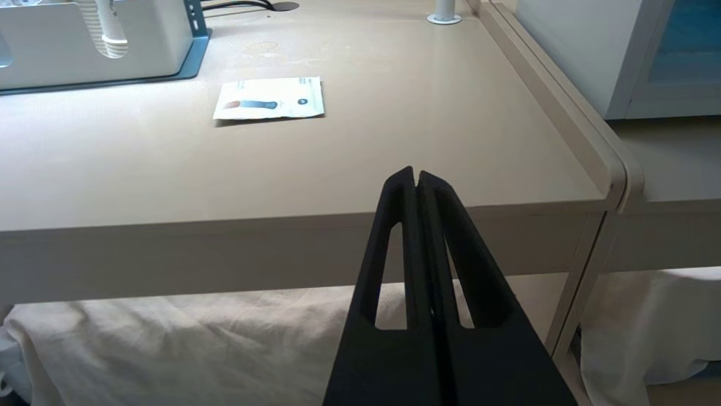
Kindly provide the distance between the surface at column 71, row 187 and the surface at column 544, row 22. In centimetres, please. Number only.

59.6

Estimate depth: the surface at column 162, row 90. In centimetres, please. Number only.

62.4

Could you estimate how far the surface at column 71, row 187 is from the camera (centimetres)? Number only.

46.3

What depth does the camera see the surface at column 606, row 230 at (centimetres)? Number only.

44.6

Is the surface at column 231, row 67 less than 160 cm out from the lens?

yes

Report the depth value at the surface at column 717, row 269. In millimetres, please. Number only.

674

